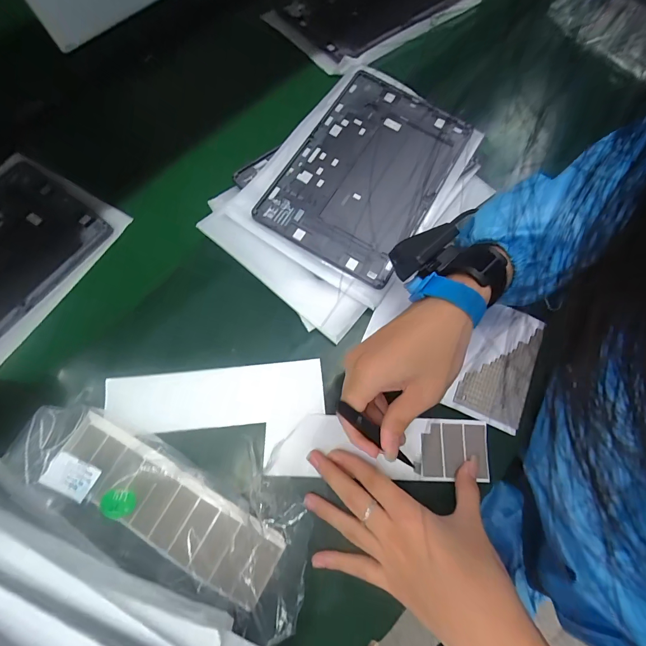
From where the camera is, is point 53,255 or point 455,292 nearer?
point 455,292

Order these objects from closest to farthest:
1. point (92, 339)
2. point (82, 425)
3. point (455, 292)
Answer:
point (455, 292) → point (82, 425) → point (92, 339)

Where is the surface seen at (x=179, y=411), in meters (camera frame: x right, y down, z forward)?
(-0.140, 0.086, 0.328)

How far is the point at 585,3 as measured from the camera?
46.1cm

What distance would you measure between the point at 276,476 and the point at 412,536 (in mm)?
125

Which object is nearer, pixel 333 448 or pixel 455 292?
pixel 455 292

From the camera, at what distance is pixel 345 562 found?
0.284m

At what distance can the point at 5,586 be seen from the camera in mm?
190

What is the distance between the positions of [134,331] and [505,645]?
0.401m

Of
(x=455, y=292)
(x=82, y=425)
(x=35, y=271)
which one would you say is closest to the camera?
(x=455, y=292)

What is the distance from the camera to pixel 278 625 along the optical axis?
0.232 m

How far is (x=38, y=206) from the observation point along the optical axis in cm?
40.0

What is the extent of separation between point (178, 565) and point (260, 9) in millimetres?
618

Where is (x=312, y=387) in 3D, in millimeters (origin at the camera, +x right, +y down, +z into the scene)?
(-11, 65, 339)

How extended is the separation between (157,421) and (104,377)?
0.072 m

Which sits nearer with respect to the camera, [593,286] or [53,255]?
[593,286]

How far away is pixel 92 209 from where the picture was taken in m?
0.408

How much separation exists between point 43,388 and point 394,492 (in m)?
0.336

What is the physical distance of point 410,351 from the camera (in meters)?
0.251

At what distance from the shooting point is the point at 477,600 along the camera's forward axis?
0.233 meters

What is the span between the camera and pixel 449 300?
0.267 metres

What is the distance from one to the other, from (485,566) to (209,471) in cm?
23.5

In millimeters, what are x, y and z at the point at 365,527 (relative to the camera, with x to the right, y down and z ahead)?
(35, 168, 277)
